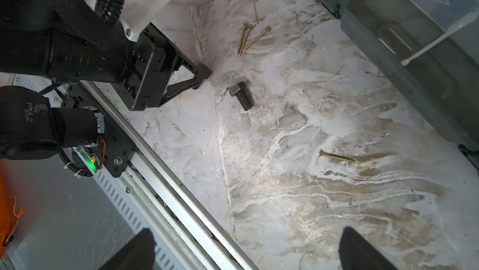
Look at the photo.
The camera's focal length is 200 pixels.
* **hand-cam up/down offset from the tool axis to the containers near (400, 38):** Up: 3 in.
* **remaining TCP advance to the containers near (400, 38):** 7 in.
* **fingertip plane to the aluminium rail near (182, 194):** 7 in.
